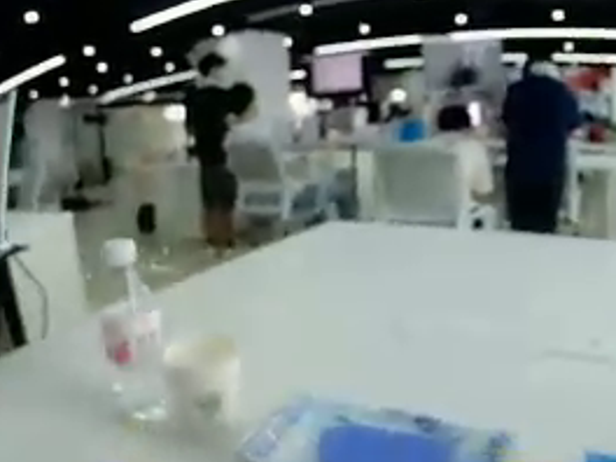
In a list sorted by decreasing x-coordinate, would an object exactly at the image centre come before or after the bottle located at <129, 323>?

before

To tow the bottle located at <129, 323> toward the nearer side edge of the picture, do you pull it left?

yes

